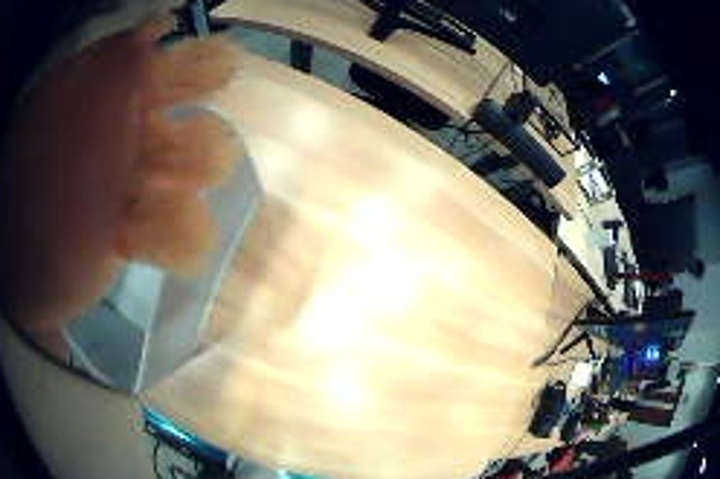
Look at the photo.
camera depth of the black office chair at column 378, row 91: 71.3 cm
